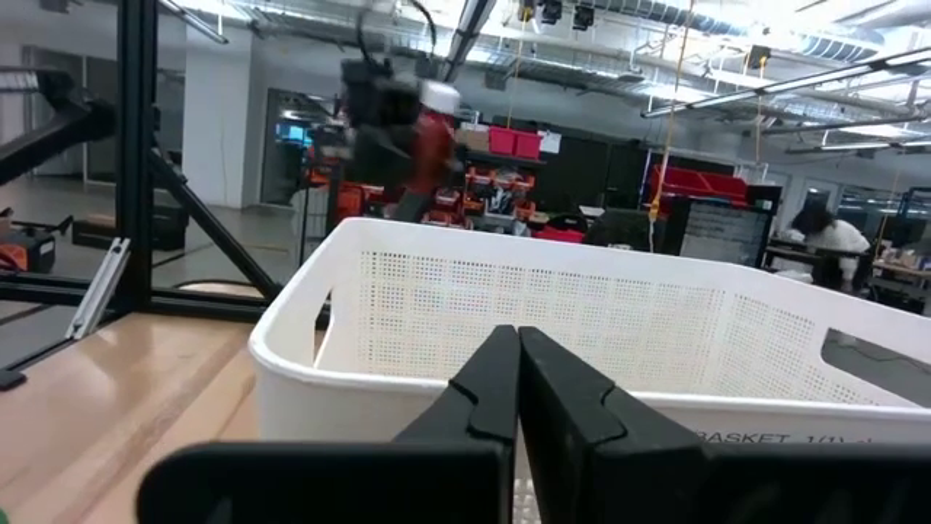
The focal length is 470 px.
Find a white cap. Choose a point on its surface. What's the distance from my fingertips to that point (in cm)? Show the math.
Where the fingertips would meet: pixel (513, 344), depth: about 10.9 cm
White cap: pixel (441, 96), depth: about 52.7 cm
Ahead = object depth - fingertip depth = 52.7 - 10.9 = 41.8 cm
Right of the fingertips: about -4.0 cm
Down from the fingertips: about -20.6 cm
Distance = sqrt(ahead^2 + right^2 + down^2) = sqrt(41.8^2 + (-4.0)^2 + (-20.6)^2) = 46.8 cm
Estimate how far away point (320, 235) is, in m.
2.48
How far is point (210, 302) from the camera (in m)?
0.72
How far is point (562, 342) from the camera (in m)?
0.42
